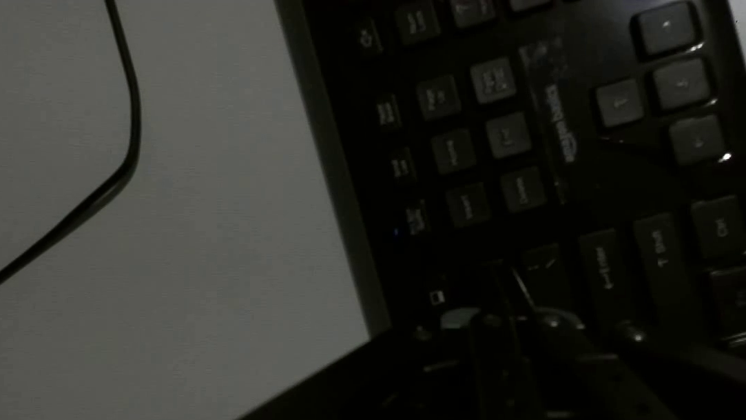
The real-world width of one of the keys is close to 1.4 centimetres.
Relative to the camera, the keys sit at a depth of 17.3 centimetres.
